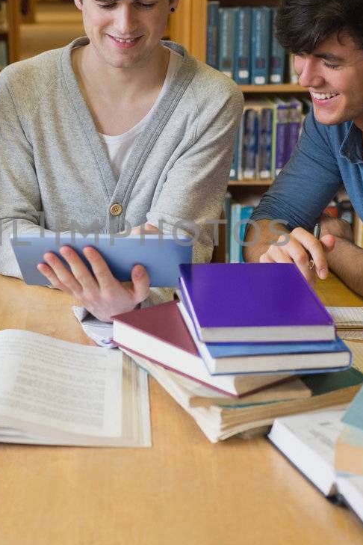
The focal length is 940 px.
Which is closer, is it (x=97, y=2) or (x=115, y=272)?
(x=115, y=272)

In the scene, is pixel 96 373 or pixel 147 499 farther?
pixel 96 373

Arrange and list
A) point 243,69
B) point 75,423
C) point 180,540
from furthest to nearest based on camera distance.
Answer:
1. point 243,69
2. point 75,423
3. point 180,540

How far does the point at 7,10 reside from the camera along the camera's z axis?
7149 millimetres

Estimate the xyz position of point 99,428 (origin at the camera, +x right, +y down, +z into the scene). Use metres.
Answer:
(-0.09, 0.17, 1.04)

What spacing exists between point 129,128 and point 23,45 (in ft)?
24.2

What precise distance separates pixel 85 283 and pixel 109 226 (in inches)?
19.9

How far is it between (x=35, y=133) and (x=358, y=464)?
1.01m

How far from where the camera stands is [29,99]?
1707 millimetres

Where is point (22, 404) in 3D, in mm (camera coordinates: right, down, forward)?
(-178, 147, 1038)

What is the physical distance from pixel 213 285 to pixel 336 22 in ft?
1.98

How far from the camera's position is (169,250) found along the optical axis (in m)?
1.25

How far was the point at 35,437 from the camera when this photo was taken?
102cm

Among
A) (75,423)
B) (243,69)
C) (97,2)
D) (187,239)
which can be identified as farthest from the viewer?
(243,69)

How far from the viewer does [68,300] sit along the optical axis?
1.47m

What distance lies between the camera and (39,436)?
3.33 ft

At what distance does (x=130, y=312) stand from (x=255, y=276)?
165 mm

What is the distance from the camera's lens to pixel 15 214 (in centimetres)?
167

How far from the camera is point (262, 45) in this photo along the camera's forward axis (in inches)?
142

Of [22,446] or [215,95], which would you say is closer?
[22,446]

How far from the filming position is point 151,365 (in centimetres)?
114

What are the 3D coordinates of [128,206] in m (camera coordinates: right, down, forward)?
(-0.10, -0.12, 1.76)

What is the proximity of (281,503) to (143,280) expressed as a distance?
43 cm
